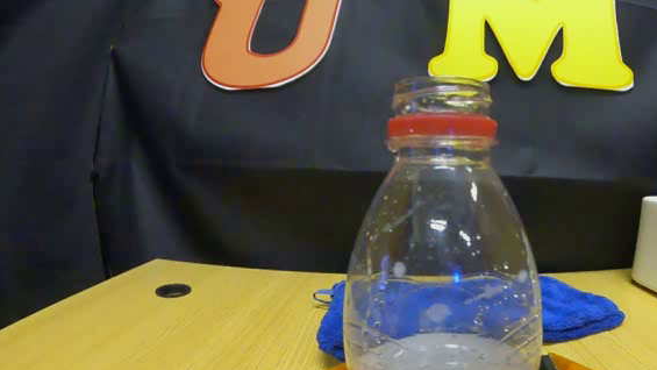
Work out how far the point at (540, 66) is from the point at (461, 341). Report lengths in cm.

54.8 centimeters

Work out how far the point at (335, 225) is from the point at (468, 48). Report lengths in cm.

36.9 centimeters

Work out how far the point at (442, 6) is from the point at (166, 283). Report lengths in cm.

64.5 centimeters

Camera distance of the point at (461, 341) in cm?

8.2 centimeters

Please tell me the depth of the point at (335, 225) as seen from the camera. Report lengths in cm.

56.5 centimeters

Is the point at (163, 182) in front of the point at (540, 66), as seen from the camera?

No

